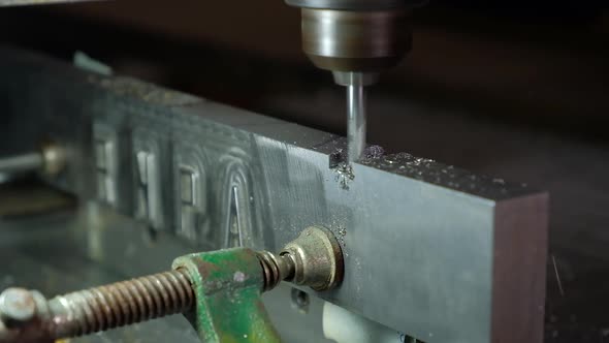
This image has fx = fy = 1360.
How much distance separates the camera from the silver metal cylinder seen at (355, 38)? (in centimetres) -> I'd estimate 58.7 cm.
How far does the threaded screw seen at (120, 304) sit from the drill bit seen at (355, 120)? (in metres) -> Straight line: 0.137 m.
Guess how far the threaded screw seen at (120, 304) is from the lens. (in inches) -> It's 23.0 in away.
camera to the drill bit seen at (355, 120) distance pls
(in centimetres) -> That's 62.8 cm.
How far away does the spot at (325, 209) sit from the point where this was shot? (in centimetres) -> About 65.1 cm.
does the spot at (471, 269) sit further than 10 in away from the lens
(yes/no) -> yes
